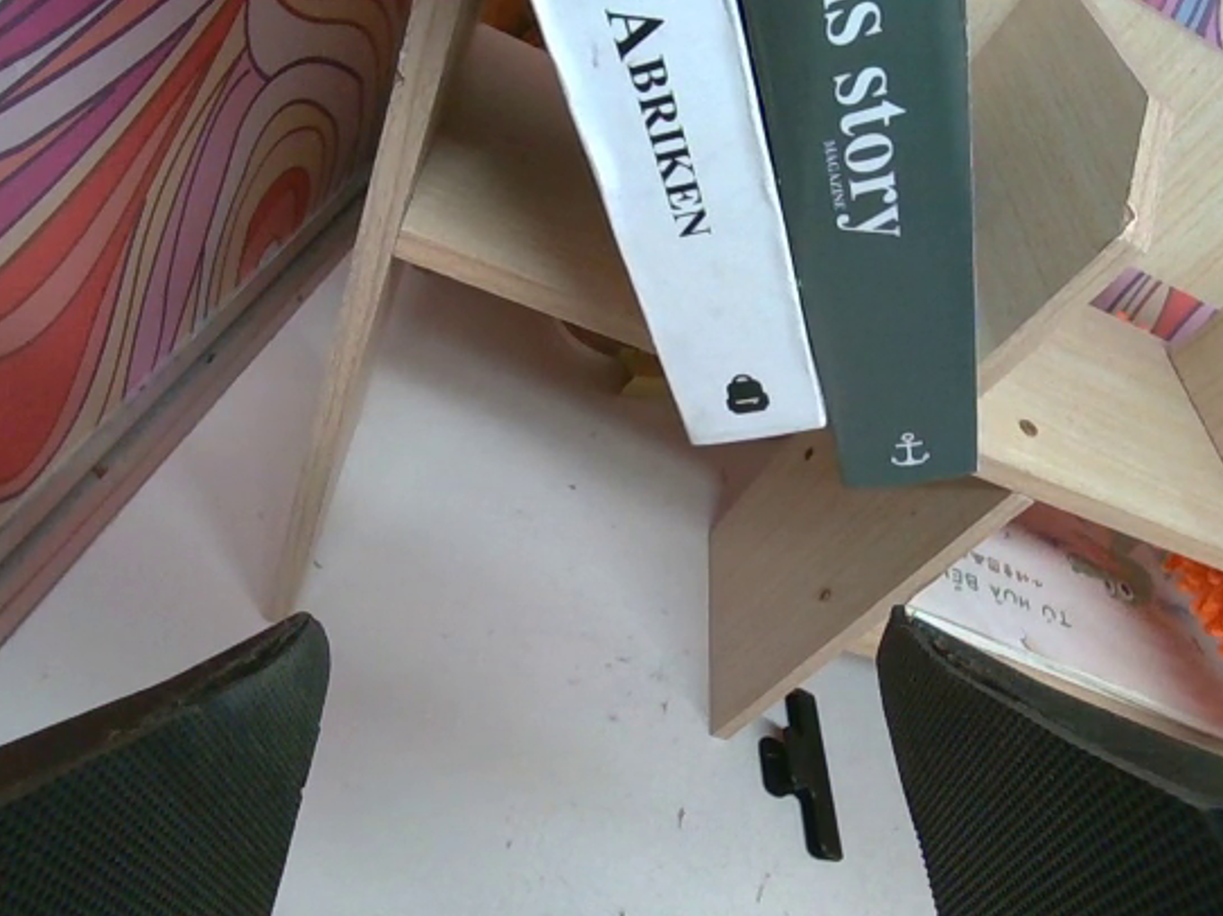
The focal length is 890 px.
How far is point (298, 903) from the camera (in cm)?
37.3
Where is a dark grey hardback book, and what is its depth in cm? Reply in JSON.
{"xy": [860, 66], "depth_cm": 16.8}
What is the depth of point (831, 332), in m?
0.222
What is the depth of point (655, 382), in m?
0.628
